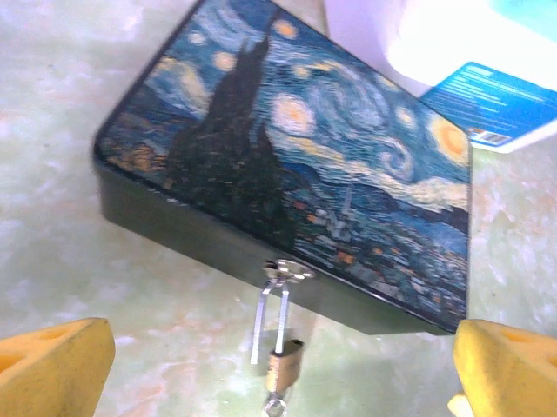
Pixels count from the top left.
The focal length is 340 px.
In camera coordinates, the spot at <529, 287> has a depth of 39.2 centimeters.
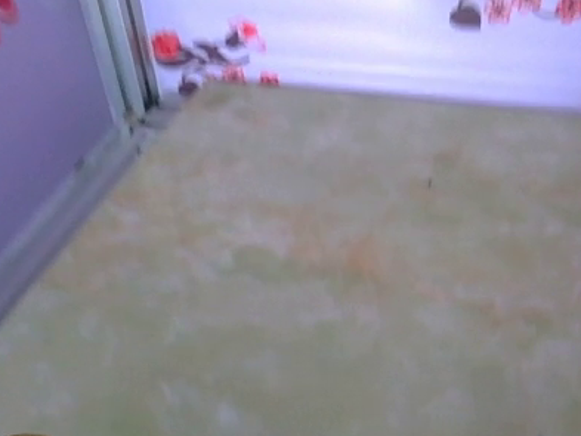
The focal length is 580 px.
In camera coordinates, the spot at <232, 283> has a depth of 32.1 centimeters.
